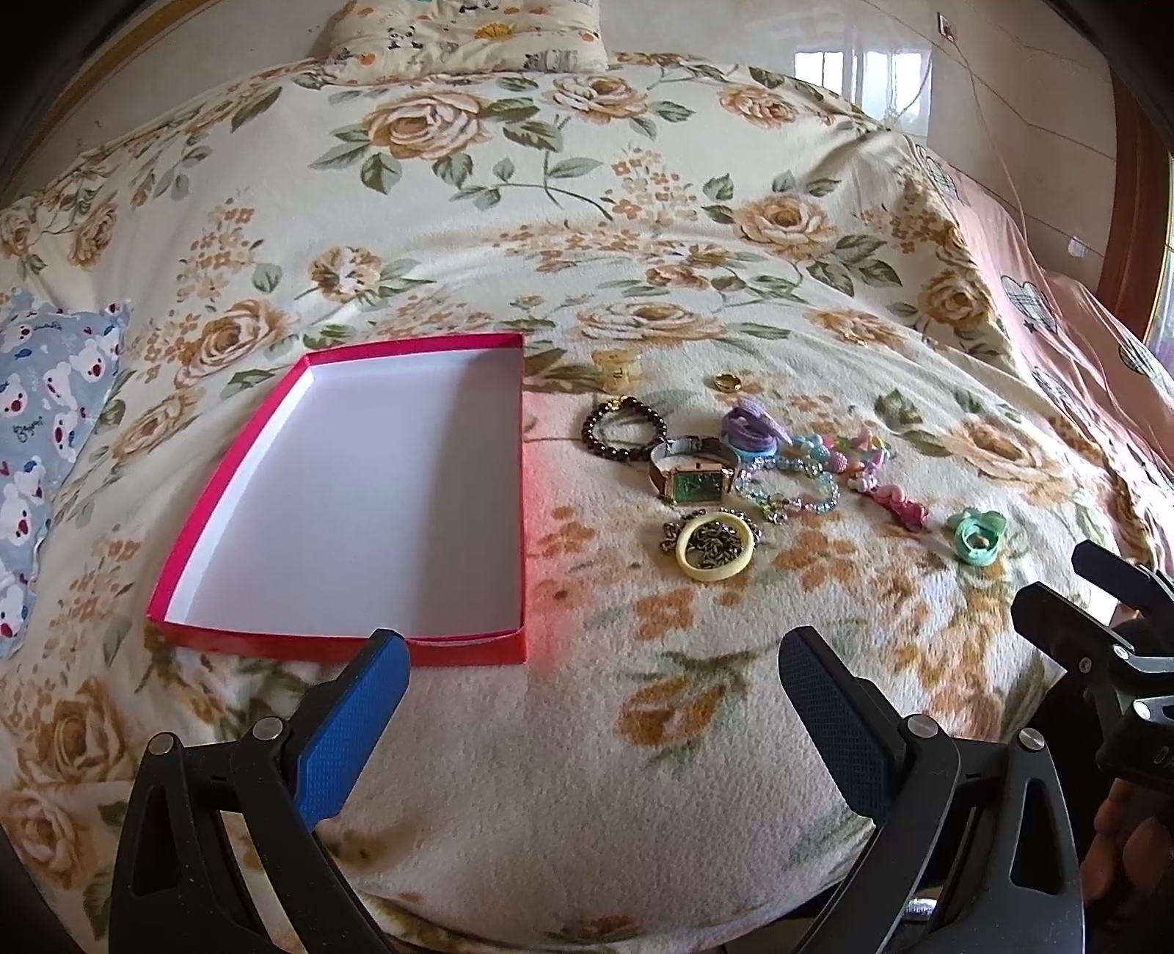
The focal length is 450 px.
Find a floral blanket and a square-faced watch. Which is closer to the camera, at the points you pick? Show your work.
Floral blanket: at (633, 789), depth ~ 14.4 cm
Square-faced watch: at (703, 481), depth ~ 25.2 cm
Comparison: 14.4 < 25.2
Closer to the camera: floral blanket
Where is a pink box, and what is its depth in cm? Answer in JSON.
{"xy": [365, 505], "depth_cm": 25.2}
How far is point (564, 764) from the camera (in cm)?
15.2
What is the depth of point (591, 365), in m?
0.381
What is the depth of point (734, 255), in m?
0.594
